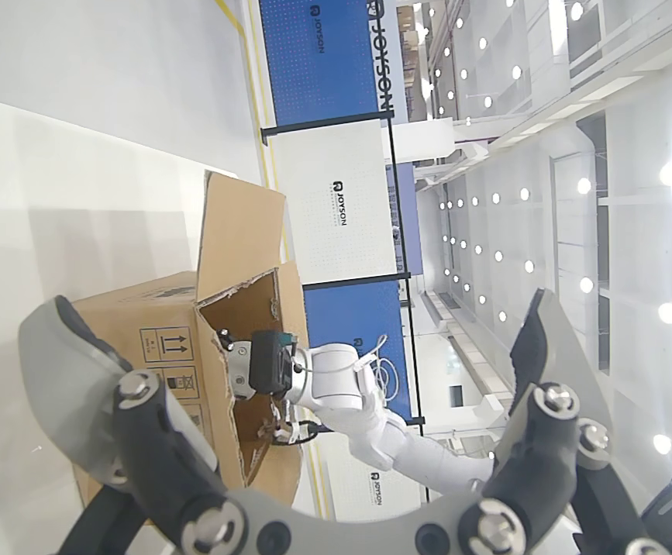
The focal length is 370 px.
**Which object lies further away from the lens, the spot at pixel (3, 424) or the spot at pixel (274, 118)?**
the spot at pixel (274, 118)

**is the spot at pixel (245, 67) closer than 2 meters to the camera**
no

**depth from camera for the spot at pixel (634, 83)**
3.50 meters

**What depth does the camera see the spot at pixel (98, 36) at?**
1.35 meters

